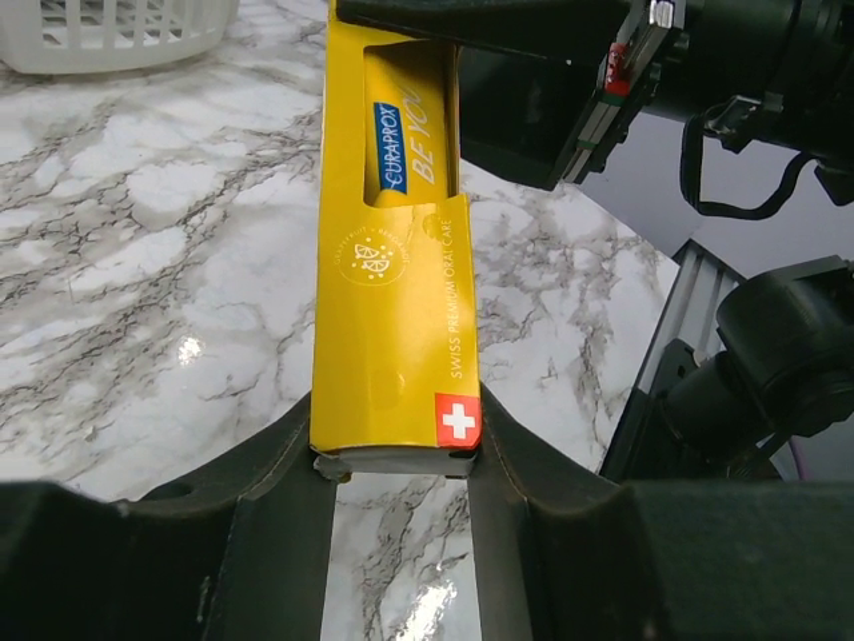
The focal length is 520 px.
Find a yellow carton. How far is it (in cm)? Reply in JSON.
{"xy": [395, 394], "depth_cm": 10.6}
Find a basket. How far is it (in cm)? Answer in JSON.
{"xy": [48, 36], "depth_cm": 33.0}
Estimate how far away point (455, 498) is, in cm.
28.2
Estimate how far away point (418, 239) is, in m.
0.123
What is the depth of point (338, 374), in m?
0.108
